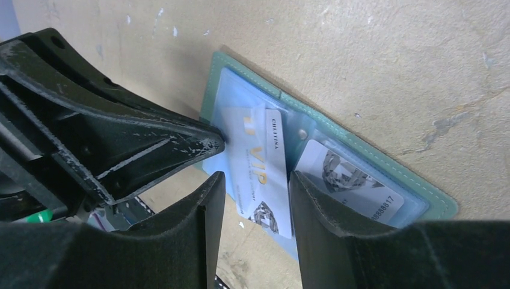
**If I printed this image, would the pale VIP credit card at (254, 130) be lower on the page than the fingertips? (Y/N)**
N

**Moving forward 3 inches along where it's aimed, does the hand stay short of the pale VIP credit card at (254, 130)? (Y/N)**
N

